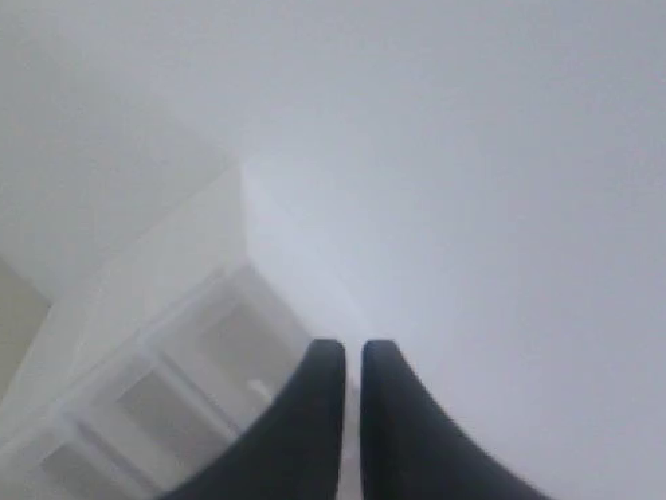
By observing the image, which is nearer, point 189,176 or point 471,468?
point 471,468

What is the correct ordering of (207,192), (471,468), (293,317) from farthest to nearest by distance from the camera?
(207,192)
(293,317)
(471,468)

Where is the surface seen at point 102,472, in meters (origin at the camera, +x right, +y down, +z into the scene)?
(-0.165, 0.159, 0.491)

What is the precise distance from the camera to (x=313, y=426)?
83mm

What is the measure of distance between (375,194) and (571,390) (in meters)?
0.34

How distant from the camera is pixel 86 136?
2.028 ft

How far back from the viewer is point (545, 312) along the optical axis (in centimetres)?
71.0

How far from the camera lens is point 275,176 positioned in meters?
0.64

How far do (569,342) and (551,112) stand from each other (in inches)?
10.52

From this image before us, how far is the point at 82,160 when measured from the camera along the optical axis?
24.71 inches

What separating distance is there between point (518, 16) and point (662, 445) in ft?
1.79

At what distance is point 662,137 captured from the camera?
2.010 ft

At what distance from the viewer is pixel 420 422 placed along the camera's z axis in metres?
0.09

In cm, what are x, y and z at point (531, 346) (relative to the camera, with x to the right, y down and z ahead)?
(22.0, 10.7, 73.0)

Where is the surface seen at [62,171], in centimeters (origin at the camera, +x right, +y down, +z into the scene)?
(-25.1, -7.3, 63.1)

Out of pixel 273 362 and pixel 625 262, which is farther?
pixel 625 262

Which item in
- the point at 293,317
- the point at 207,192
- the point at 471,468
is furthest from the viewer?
the point at 207,192

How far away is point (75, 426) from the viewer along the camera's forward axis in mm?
474

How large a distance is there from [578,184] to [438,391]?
0.28m

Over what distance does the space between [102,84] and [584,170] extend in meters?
0.46

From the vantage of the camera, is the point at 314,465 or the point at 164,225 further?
the point at 164,225

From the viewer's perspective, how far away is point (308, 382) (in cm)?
9.7

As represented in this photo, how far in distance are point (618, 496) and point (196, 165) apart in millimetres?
648
